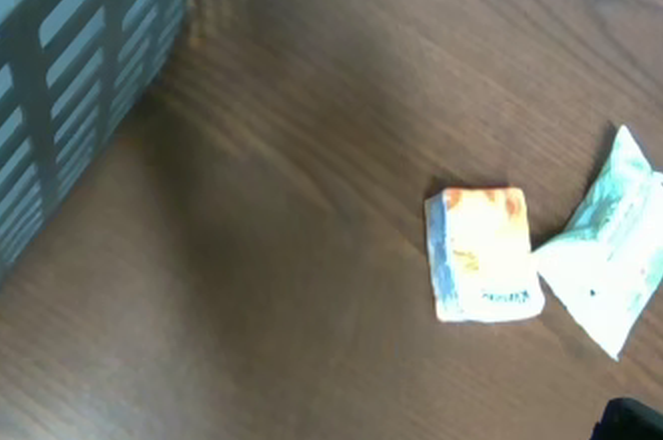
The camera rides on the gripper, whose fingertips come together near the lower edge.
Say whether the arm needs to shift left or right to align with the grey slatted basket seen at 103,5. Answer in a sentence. I'm going with left.
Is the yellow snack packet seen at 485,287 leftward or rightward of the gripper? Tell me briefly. Right, as far as I can tell.
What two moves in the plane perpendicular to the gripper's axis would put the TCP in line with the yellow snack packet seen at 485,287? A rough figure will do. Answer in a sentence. Aligning the claw with the yellow snack packet seen at 485,287 in the tool frame takes 12 centimeters to the right and 13 centimeters down.
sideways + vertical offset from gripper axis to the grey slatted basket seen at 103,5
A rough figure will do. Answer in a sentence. It's 5 centimeters to the left and 4 centimeters up.
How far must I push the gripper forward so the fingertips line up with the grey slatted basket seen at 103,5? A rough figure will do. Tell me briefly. Approx. 12 centimeters.
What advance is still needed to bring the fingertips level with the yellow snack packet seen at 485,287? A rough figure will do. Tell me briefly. Still 24 centimeters.
